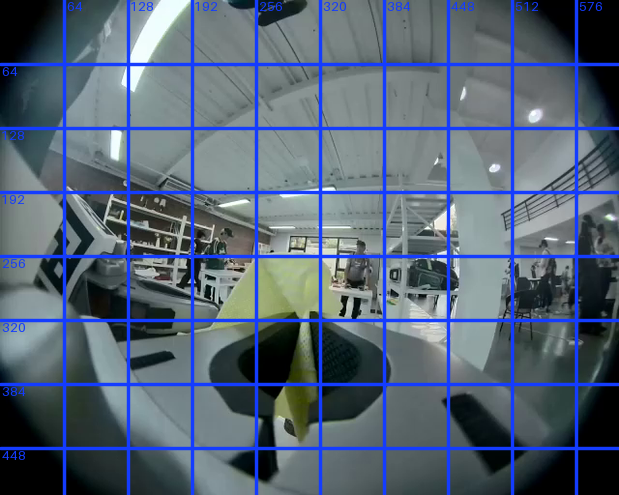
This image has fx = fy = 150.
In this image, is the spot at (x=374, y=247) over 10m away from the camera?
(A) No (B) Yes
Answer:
(A)
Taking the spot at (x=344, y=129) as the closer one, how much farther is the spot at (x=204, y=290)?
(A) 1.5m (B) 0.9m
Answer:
(B)
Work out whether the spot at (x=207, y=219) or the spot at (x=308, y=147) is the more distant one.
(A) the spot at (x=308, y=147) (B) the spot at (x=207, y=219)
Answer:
(B)
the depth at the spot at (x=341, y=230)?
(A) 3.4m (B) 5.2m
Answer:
(B)
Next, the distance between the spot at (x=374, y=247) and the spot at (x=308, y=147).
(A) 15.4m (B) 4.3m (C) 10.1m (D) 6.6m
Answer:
(B)
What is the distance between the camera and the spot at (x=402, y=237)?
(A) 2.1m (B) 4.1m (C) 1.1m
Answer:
(C)
